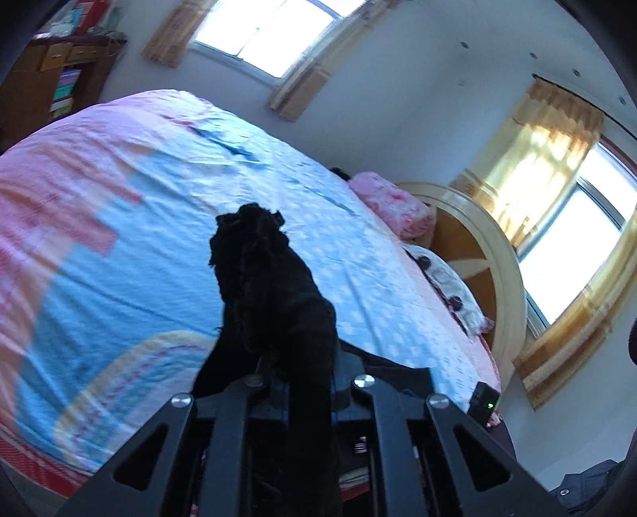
In this picture, how far from the camera is the spot at column 179, row 361, in centimetres? Number only.
20.8

Any idea how far the spot at column 297, row 219 is from the spot at column 135, row 360, in centimetres? Number only.
52.2

Can you estimate how far the spot at column 381, row 110 is from the spot at column 155, row 189, in centimetres? Number only.
249.7

Say the depth of the spot at column 333, row 148. I need it in centimetres. Number only.
226.5

